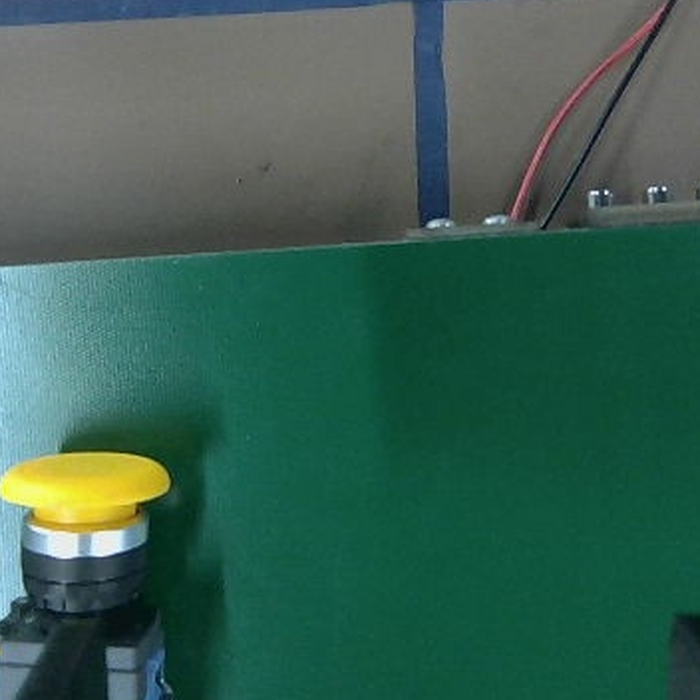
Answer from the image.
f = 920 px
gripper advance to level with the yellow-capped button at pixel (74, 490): 0.066 meters
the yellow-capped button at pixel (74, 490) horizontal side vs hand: left
